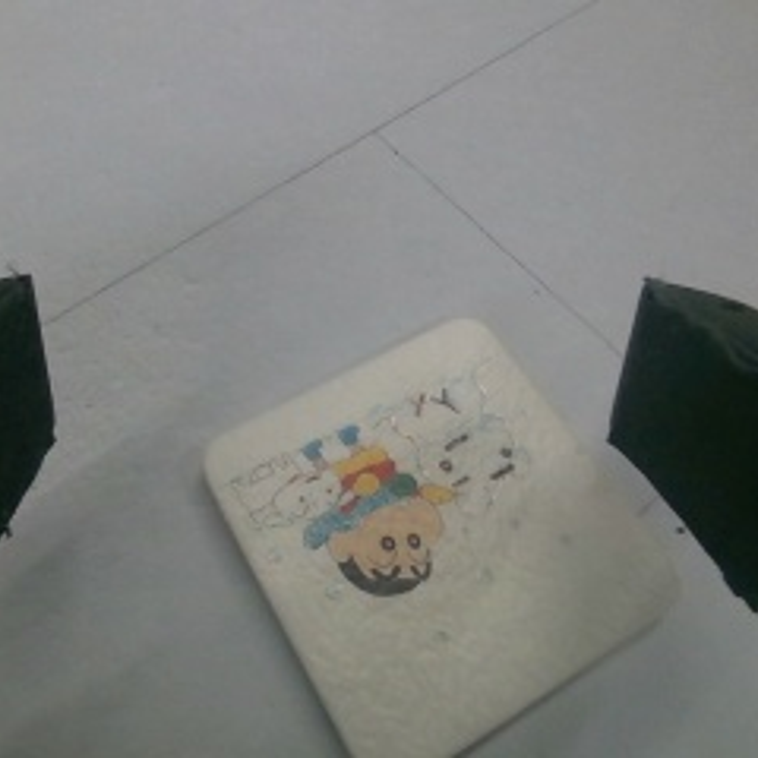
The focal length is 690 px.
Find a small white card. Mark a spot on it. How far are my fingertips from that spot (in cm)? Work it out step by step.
Where the fingertips would meet: pixel (318, 349), depth ≈ 10.8 cm
Small white card: pixel (462, 566), depth ≈ 10.8 cm
Forward = object depth - fingertip depth = 10.8 - 10.8 = 0.0 cm
Right of the fingertips ≈ 2.3 cm
Down from the fingertips ≈ 3.4 cm
Distance = √(forward² + right² + down²) = √(0.0² + 2.3² + 3.4²) = 4.1 cm
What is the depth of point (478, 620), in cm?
10.4
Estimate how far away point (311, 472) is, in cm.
11.4
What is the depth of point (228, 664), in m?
0.11
